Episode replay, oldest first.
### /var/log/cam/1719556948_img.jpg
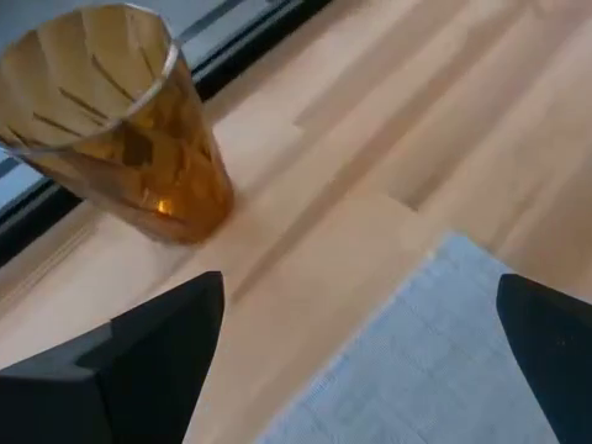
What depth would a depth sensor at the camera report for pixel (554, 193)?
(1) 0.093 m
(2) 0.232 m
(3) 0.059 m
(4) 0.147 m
(2)
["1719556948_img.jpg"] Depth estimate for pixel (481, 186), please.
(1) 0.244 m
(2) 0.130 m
(1)
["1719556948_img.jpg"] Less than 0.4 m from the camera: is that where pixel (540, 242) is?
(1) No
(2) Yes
(2)
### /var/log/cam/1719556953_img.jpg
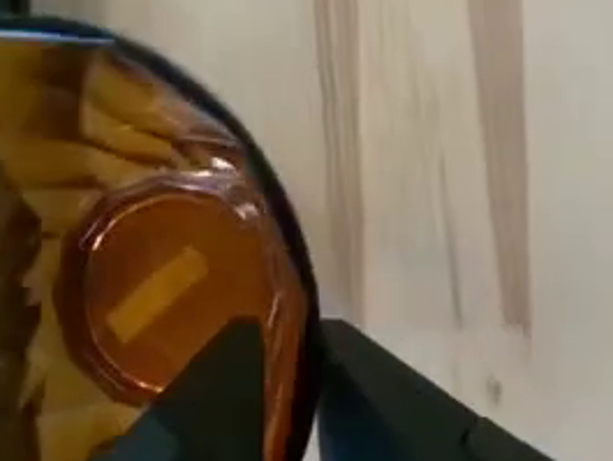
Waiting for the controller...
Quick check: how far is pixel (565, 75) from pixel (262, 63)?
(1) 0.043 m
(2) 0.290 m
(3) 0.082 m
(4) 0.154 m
(3)
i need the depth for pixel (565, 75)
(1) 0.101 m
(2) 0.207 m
(2)
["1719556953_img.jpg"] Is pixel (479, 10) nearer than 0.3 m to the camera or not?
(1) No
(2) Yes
(2)
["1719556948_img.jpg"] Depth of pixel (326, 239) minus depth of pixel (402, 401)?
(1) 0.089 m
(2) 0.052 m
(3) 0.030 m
(2)
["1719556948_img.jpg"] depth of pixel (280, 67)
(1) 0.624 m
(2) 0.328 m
(2)
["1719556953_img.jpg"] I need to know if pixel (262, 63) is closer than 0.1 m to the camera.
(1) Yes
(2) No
(2)
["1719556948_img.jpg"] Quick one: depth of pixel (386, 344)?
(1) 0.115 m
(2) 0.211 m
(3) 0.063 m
(2)
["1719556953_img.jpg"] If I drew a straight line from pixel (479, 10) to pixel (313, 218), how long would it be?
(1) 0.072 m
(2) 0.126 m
(1)
